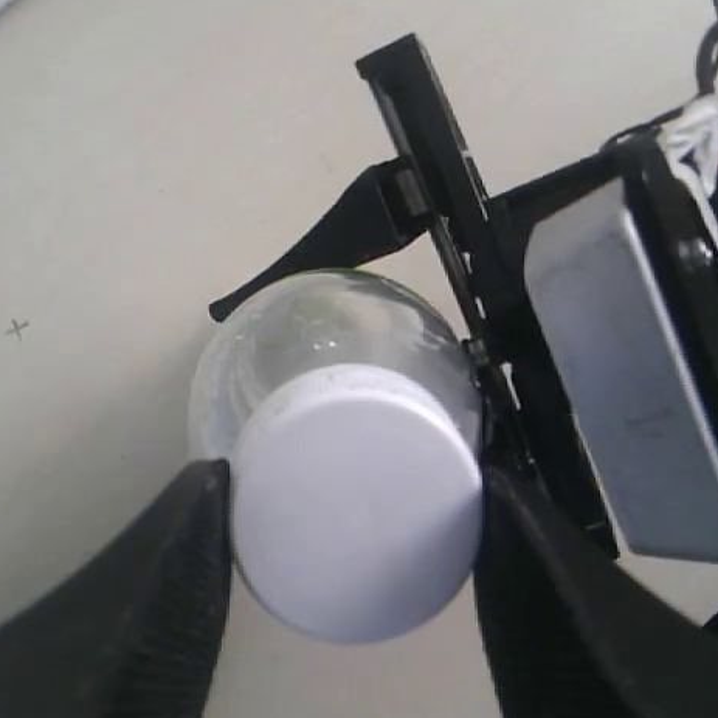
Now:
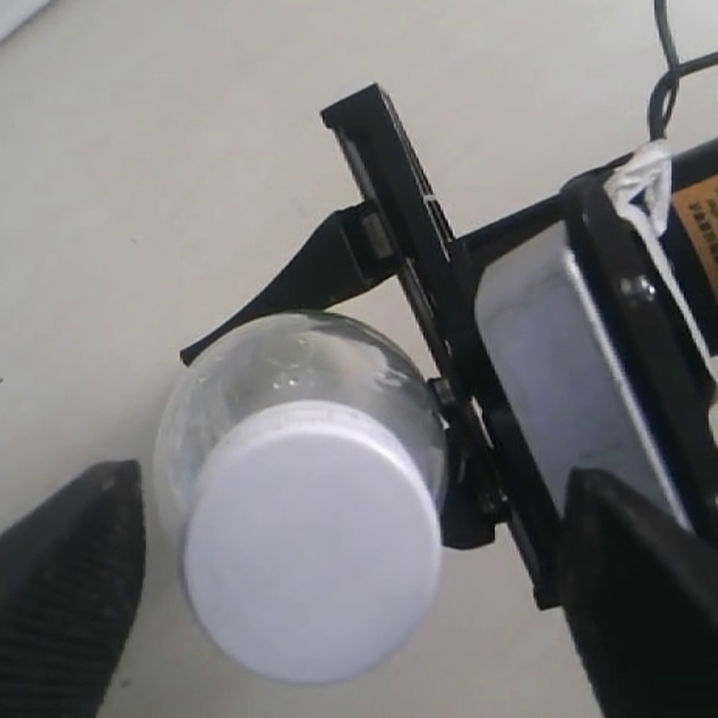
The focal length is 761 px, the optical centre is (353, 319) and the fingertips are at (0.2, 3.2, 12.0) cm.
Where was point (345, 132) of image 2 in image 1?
[380, 84]
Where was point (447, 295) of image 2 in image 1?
[485, 254]
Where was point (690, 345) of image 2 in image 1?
out of view
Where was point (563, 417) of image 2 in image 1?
[611, 383]
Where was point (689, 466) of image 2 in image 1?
out of view
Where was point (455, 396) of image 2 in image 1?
[489, 357]
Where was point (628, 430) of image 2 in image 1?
[680, 398]
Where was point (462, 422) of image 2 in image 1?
[492, 384]
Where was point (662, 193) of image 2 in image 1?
[712, 151]
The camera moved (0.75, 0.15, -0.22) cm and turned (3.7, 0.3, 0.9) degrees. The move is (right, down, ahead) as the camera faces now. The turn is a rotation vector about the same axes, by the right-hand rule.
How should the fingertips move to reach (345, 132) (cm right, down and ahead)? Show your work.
Match in image 1: (380, 84)
Lens distortion: small
Without the rotation = (380, 84) rotated by (-3.7, -0.3, -0.9) degrees = (372, 137)
Shift in x = 372 − 345 = 27 px
Pixels from centre = 372 − 353 = 19 px
Depth = (focal length × move right − pixels from centre × move ahead) / shift = (761 × 0.75 − 19 × (-0.22)) / 27 = (570.75 − (-4.18)) / 27 = 574.93 / 27 = 21.3 cm
Right of the camera = (x − centre x) × depth / focal length = (345 − 353) × 21.3 / 761 = -0.2 cm
Down from the camera = (y − centre y) × depth / focal length = (132 − 319) × 21.3 / 761 = -5.2 cm
From the fingertips = (right, down, depth) − fingertips = (-0.2, -5.2, 21.3) − (0.2, 3.2, 12.0) = (-0.4, -8.4, 9.3) cm
Is that point where the fingertips would close? no
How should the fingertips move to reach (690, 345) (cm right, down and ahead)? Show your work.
Match in image 1: out of view, so can't triangulate
Estimated depth ≈ 15.5 cm
Right of the camera = (x − centre x) × depth / focal length = (690 − 353) × 15.5 / 761 = 6.9 cm
Down from the camera = (y − centre y) × depth / focal length = (345 − 319) × 15.5 / 761 = 0.5 cm
From the fingertips = (right, down, depth) − fingertips = (6.9, 0.5, 15.5) − (0.2, 3.2, 12.0) = (6.7, -2.7, 3.5) cm
Is that point where the fingertips would close? no
